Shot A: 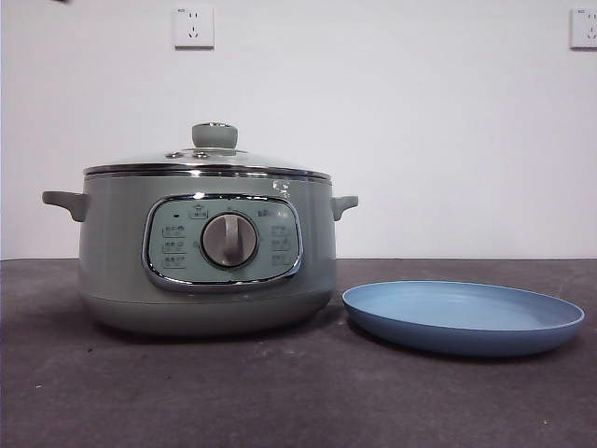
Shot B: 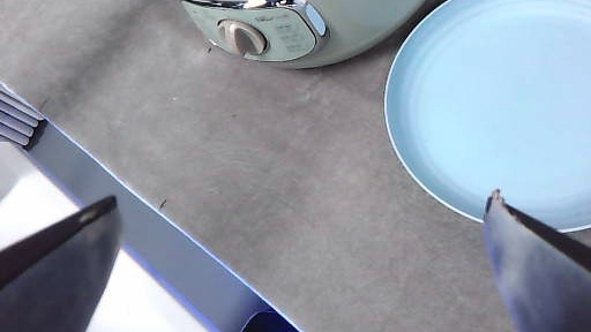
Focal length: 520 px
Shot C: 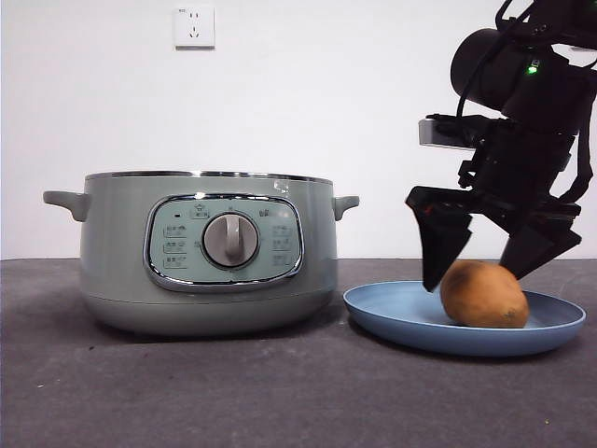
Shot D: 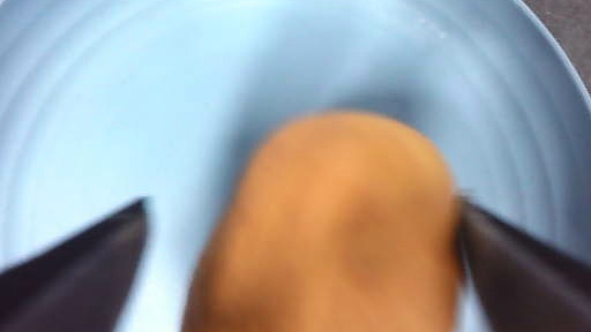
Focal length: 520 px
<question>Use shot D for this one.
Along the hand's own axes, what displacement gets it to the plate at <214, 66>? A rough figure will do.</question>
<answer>0.03 m to the left, 0.03 m up and 0.05 m forward.</answer>
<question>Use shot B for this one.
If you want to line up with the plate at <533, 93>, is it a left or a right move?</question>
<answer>That's right.</answer>
